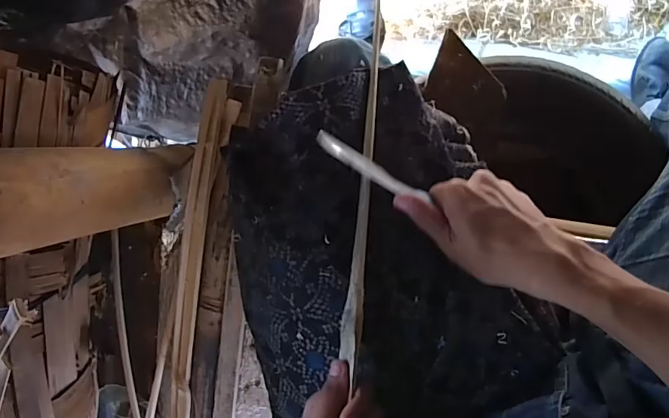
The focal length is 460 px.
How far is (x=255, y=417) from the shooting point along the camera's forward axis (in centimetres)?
55.0

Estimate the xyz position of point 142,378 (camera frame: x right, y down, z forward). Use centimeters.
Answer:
(-27.8, 24.5, 59.4)

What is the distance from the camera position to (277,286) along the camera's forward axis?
0.387m

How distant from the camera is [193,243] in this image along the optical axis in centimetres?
51.4

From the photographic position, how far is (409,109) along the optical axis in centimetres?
40.6

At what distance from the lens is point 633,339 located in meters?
0.261

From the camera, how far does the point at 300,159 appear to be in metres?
0.390

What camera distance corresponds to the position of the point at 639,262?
0.360m

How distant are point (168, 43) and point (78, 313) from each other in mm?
437

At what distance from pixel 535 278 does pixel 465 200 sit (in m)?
0.079

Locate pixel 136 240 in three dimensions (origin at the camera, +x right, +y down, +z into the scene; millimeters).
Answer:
(-272, 47, 597)

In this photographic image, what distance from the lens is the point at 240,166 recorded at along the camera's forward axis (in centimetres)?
41.6

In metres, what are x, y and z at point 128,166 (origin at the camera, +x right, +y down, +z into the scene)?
(-0.194, -0.036, 0.404)

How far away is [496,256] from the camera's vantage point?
317mm
